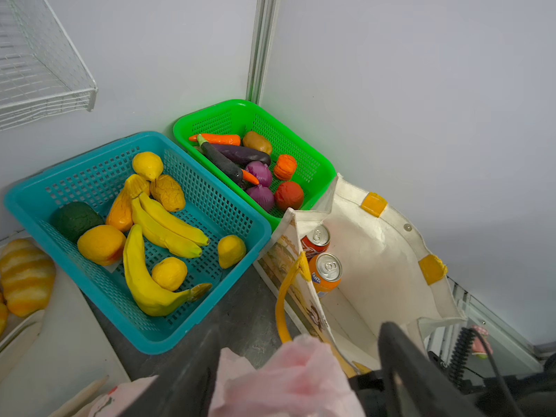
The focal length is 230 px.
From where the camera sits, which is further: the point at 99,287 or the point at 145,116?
the point at 145,116

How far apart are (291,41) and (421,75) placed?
31.9cm

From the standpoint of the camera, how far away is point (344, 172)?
0.67 meters

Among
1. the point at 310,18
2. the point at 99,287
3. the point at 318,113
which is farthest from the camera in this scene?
the point at 318,113

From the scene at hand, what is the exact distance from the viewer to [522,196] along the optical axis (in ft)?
1.41

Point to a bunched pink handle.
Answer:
(293, 375)

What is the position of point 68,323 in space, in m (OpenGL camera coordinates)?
(-0.328, -0.169, -0.398)

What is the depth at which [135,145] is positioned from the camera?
0.51m

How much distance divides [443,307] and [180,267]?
0.43 m

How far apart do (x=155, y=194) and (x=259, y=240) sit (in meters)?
0.24

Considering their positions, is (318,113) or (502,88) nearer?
(502,88)

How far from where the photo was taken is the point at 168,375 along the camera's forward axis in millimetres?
66

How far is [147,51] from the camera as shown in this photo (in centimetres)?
45.4

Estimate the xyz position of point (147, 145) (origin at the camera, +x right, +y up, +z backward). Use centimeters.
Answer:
(-27.8, 12.8, -52.5)

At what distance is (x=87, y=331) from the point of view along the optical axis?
1.297 ft

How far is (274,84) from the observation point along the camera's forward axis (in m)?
0.68

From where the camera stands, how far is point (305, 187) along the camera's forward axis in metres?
0.68

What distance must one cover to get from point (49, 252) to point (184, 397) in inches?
16.33
